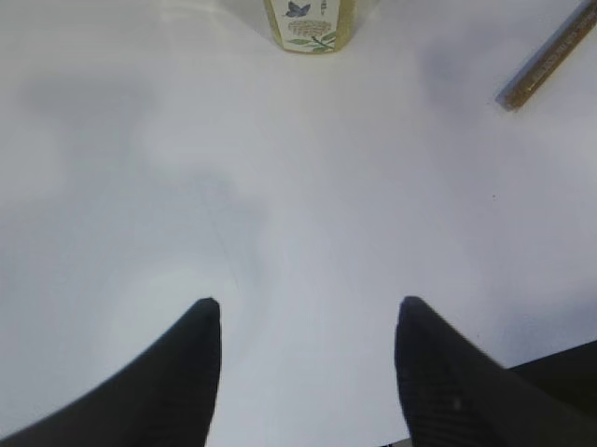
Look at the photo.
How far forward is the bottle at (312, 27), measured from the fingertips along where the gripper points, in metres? 0.22m.
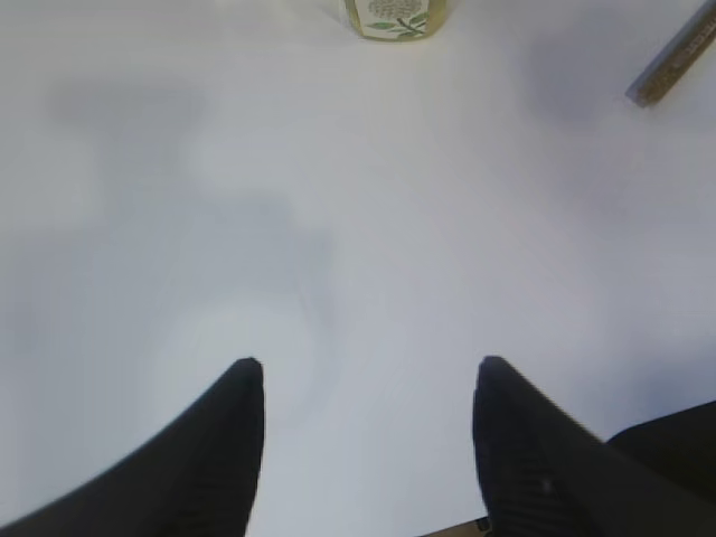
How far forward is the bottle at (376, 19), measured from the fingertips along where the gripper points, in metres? 0.24m.
